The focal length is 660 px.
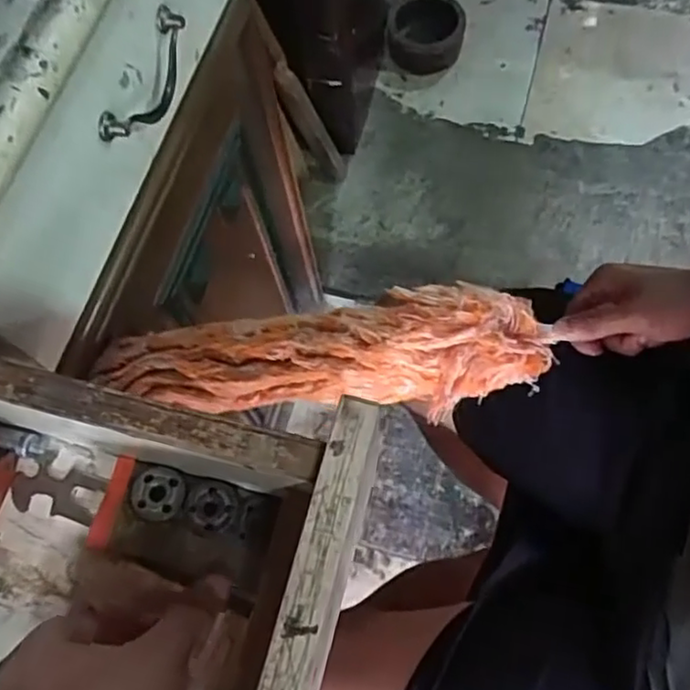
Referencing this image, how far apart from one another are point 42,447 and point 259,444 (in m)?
0.157

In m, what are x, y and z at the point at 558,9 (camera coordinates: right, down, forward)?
(0.472, -0.740, 1.463)

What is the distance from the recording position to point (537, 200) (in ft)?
4.126

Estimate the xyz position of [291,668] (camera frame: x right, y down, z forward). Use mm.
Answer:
(-20, 123, 250)

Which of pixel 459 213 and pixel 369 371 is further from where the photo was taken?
pixel 459 213

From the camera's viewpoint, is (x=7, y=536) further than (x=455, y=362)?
No

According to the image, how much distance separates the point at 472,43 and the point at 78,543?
4.436 ft

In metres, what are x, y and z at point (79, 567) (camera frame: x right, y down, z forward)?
(-0.146, 0.122, 0.361)

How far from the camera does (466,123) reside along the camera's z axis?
1.364 meters

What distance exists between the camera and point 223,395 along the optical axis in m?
0.485

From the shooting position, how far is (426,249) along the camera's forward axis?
124.9 centimetres

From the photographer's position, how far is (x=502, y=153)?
135.9 cm

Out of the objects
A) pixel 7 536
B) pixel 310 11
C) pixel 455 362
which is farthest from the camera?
pixel 310 11

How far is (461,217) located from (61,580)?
41.35 inches

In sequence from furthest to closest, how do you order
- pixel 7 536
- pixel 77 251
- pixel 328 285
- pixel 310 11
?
pixel 328 285 > pixel 310 11 > pixel 77 251 > pixel 7 536

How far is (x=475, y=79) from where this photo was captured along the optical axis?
138.9 centimetres

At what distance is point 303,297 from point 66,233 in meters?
0.742

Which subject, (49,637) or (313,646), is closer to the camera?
(313,646)

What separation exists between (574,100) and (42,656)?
138.7 cm

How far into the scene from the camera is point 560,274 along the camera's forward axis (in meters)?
1.217

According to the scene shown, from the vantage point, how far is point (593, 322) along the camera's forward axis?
0.502 m

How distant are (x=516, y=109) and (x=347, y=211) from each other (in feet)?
1.384

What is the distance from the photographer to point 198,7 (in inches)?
19.68
